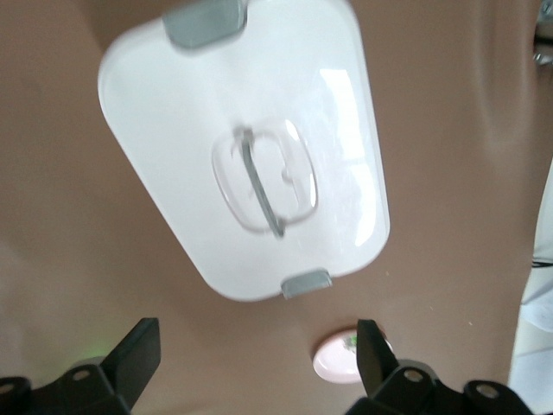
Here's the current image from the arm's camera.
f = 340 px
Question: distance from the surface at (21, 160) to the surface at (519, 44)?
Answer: 69.7 cm

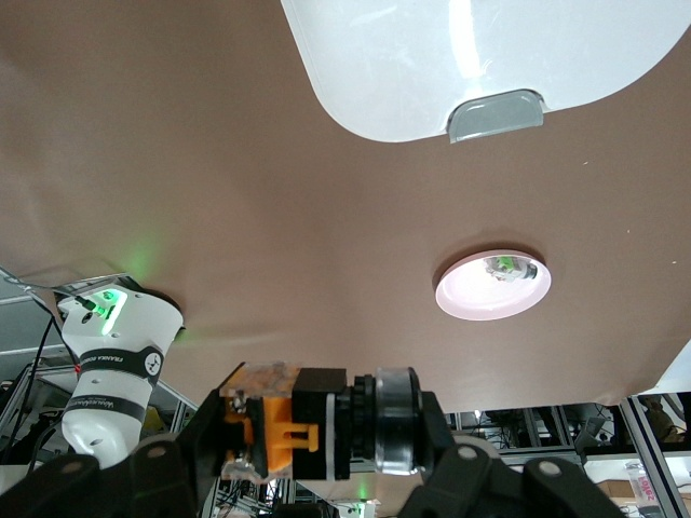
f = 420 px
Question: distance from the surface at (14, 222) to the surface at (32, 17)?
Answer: 33.5 cm

